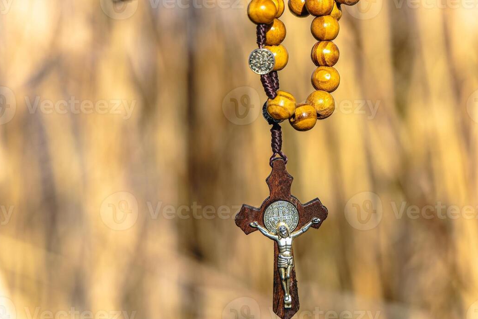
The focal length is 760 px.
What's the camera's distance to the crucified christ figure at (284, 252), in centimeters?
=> ~24.4 cm.
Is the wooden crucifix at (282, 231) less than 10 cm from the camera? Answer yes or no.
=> No.
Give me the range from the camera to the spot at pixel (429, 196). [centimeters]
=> ~32.4 cm.
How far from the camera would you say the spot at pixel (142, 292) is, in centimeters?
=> ~32.2 cm.
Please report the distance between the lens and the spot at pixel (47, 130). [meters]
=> ~0.317 m.
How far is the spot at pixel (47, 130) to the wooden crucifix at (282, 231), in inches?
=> ~5.1 in.
